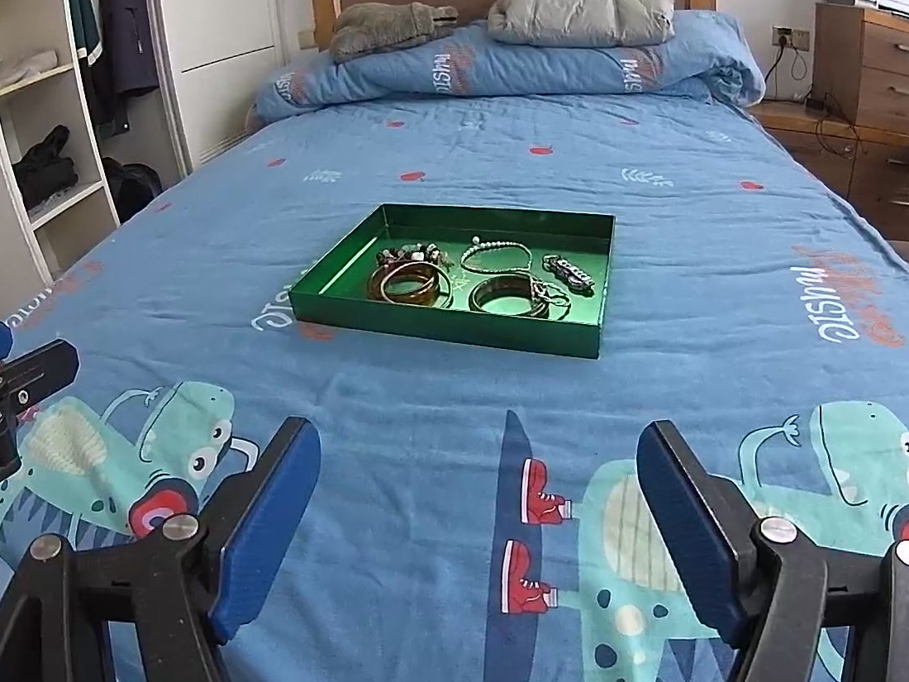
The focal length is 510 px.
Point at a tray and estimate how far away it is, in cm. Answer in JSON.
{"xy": [441, 222], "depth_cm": 64.0}
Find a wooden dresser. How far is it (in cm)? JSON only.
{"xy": [882, 96], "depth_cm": 126.7}
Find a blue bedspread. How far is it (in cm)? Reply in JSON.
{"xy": [478, 618], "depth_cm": 24.2}
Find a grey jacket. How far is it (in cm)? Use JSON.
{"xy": [565, 17], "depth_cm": 128.4}
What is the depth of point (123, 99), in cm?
129.8
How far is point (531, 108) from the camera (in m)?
1.236
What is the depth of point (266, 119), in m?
1.499
